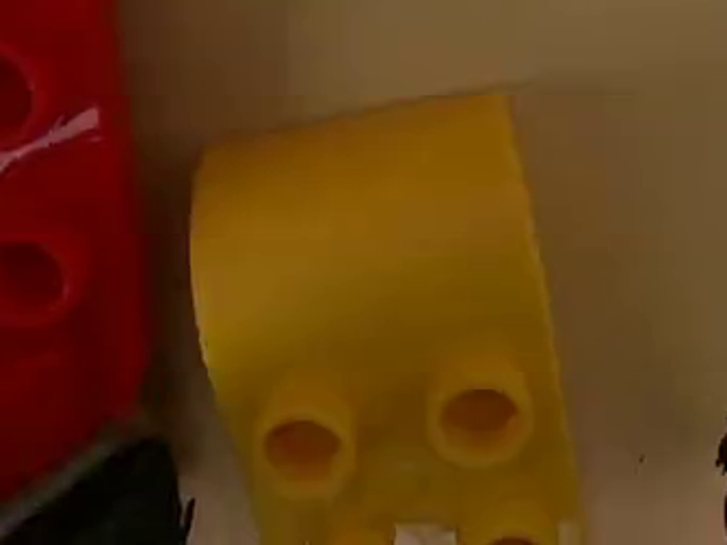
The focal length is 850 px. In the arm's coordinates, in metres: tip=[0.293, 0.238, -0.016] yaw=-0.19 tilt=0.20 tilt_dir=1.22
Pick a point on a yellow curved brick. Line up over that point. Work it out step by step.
Yellow curved brick: pixel (392, 297)
Going straight down, the gripper lands at: (455, 478)
Offset right in the image ~ -0.006 m
Offset up in the image ~ 0.027 m
Image right, in the arm's axes = (cos(yaw), sin(yaw)) = (cos(-0.19), sin(-0.19)) = (0.982, -0.189)
Image up, in the arm's axes = (-sin(yaw), cos(yaw)) = (0.189, 0.982)
Move = offset right * image right + offset up * image up = -0.006 * (0.982, -0.189) + 0.027 * (0.189, 0.982) = (-0.001, 0.028) m
Target = tip + move = (0.293, 0.238) + (-0.001, 0.028) = (0.292, 0.266) m
Length of the move = sqrt((-0.001)**2 + 0.028**2) = 0.028 m
Lined up before moving (within 0.02 m)? 0.028 >= 0.02, so no
